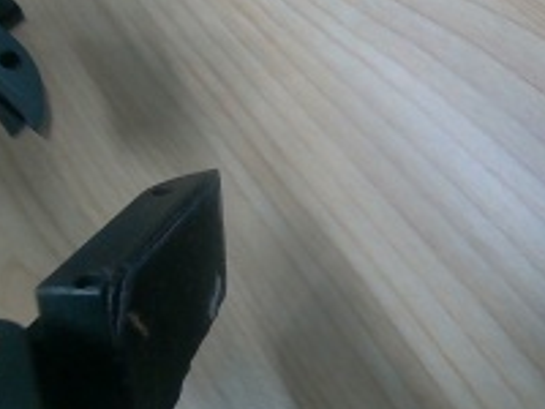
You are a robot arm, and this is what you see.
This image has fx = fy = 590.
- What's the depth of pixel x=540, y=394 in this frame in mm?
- The camera depth at pixel x=540, y=394 is 98 millimeters.
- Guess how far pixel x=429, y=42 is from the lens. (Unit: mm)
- Seen from the camera, pixel x=429, y=42 lies at a depth of 140 millimeters.
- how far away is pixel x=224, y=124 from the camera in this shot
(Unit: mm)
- In camera coordinates, pixel x=224, y=124 has a depth of 146 millimeters.
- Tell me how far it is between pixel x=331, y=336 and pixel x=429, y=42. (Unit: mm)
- A straight line from pixel x=331, y=336 to pixel x=429, y=42 would be 75 millimeters long.
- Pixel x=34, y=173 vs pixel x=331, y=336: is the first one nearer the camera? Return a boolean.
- false
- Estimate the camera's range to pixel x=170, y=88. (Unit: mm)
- In camera coordinates, pixel x=170, y=88 has a depth of 156 millimeters.
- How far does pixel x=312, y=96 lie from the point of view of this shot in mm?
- As far as I can tell, pixel x=312, y=96 is 142 millimeters from the camera.
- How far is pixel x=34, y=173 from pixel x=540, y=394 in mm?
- The real-world distance between pixel x=34, y=173 and pixel x=540, y=394 is approximately 125 millimeters.
